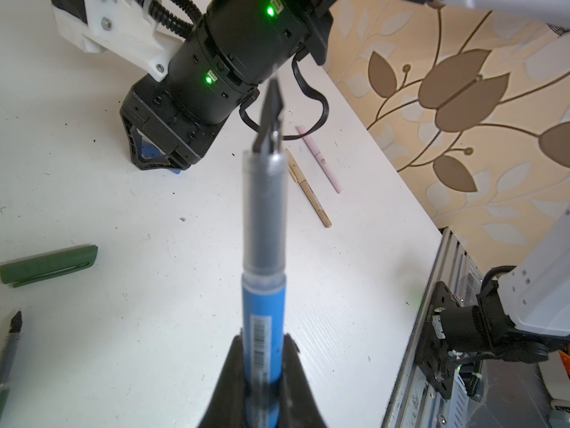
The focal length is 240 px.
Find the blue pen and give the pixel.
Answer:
(264, 315)

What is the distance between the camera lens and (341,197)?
1.455ft

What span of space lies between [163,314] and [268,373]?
0.179 m

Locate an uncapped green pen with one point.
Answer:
[1,366]

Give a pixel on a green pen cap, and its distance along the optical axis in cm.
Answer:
(47, 265), 16.5 cm

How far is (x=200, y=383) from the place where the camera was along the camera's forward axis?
0.667ft

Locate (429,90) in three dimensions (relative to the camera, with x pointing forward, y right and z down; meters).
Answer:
(0.593, 0.334, -0.272)

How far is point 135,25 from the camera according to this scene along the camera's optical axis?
6.53 inches

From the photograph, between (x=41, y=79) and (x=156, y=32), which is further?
(x=41, y=79)

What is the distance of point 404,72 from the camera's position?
607mm

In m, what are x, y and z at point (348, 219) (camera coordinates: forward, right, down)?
(0.429, 0.108, 0.008)

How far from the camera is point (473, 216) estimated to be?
0.638m

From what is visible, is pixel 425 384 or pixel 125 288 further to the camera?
pixel 425 384

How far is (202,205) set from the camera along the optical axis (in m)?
0.273

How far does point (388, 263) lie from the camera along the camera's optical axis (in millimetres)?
445

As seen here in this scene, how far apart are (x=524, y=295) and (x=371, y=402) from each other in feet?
0.676

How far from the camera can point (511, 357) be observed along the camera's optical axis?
353 millimetres

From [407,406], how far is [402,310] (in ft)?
0.411

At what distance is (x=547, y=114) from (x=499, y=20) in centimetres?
19.2

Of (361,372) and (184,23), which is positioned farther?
(361,372)

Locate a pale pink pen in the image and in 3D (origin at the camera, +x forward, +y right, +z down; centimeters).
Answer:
(319,159), at (44.8, 6.1, -9.4)

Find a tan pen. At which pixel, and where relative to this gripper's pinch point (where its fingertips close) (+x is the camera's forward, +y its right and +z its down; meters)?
(308, 189), offset (0.296, 0.046, -0.087)
